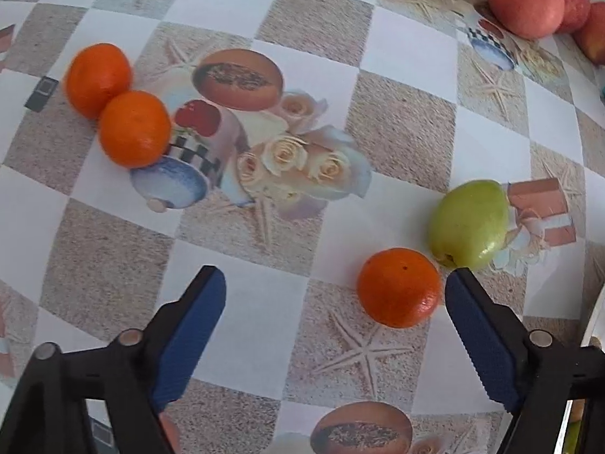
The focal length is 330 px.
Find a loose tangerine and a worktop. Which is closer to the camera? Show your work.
Loose tangerine: pixel (399, 288), depth ≈ 12.6 cm
Worktop: pixel (382, 134), depth ≈ 18.0 cm
Compare the depths: 12.6 < 18.0
Closer to the camera: loose tangerine
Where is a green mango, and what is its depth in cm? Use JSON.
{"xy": [469, 225], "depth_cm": 13.7}
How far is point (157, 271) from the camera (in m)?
0.132
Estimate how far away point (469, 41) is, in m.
0.221
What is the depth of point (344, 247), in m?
0.155
